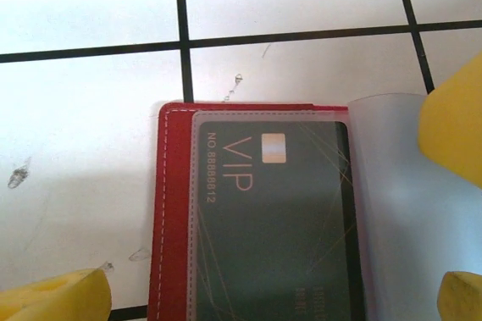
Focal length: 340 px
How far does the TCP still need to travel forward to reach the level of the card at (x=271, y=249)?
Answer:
about 1.8 centimeters
